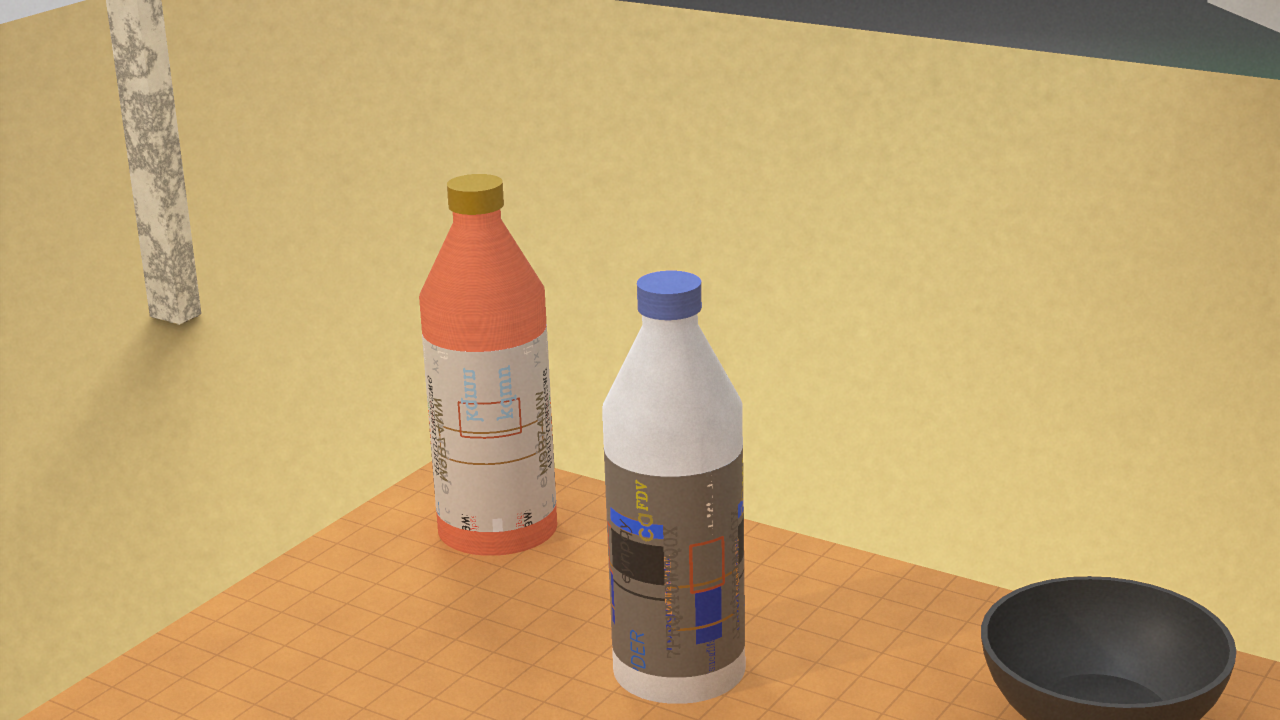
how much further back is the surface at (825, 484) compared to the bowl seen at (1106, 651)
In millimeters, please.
2115 millimeters.
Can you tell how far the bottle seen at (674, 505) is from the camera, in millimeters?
932 millimeters.
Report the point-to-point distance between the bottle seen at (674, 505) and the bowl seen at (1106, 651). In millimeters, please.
233 millimeters.
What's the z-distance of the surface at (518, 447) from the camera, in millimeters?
1097 millimeters.
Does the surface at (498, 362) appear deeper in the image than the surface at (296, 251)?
No.
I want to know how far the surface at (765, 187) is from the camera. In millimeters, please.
4433 millimeters.
